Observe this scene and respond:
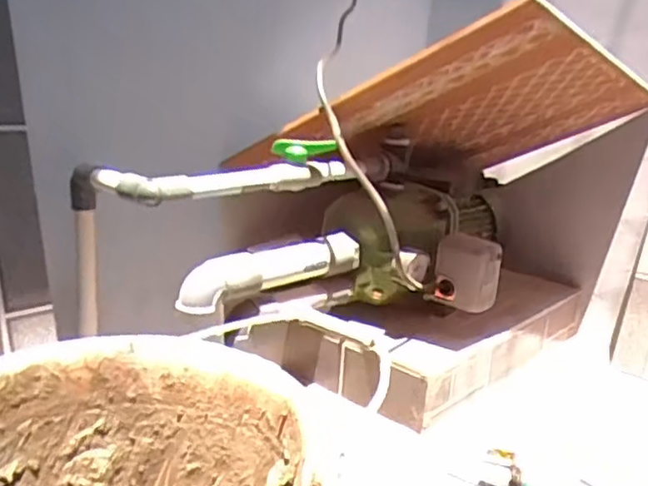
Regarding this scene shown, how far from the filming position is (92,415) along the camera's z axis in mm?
498

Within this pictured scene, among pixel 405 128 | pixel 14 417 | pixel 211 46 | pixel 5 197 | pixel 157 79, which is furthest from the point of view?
pixel 157 79

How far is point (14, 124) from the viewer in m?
0.699

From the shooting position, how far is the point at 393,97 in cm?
84.7

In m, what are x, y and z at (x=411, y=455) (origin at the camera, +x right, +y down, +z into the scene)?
(0.105, 0.255, 0.766)

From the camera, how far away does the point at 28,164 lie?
716 mm

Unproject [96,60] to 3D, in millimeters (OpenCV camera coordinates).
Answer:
(-419, -337, 1177)

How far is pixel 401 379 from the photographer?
77.8 centimetres

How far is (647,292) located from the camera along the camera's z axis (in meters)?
1.034

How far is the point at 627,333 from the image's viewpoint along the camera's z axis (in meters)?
1.034

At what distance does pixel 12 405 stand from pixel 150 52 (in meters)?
0.804

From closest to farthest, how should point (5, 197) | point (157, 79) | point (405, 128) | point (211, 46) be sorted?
point (5, 197) < point (405, 128) < point (211, 46) < point (157, 79)

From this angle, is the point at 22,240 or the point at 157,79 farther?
the point at 157,79

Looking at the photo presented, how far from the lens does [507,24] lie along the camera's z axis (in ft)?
2.359

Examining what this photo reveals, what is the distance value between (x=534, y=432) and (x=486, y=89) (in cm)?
54.7

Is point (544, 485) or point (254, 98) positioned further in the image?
point (254, 98)

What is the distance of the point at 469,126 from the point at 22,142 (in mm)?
625

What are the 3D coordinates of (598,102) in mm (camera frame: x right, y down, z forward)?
(433, -221, 1007)

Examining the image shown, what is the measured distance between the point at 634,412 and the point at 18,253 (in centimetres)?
91.1

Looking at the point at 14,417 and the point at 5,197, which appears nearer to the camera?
the point at 14,417

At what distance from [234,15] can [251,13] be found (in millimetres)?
37

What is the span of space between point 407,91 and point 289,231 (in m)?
0.286

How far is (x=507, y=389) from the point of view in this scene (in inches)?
40.63
